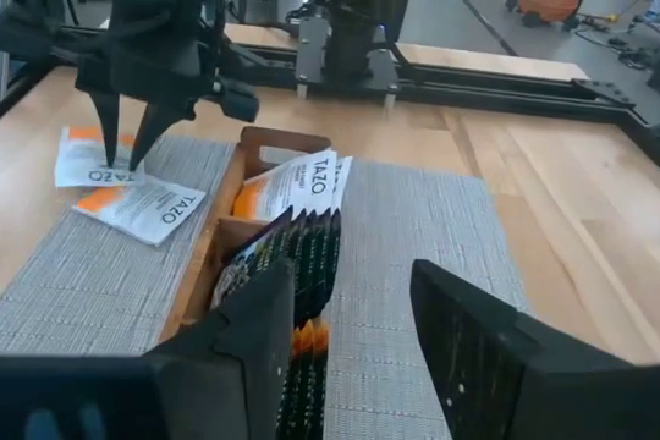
The straight-line distance between the gripper tips and the wooden tray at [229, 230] is 17 centimetres.
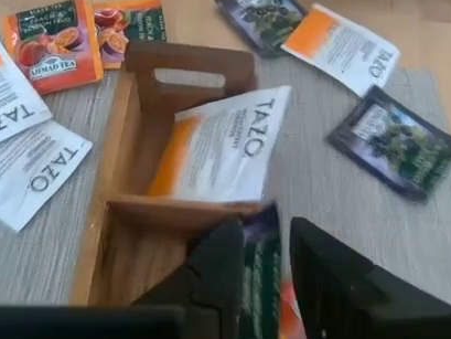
The straight-line distance between the gripper tips and the dark sachet at [395, 144] is 19 centimetres.
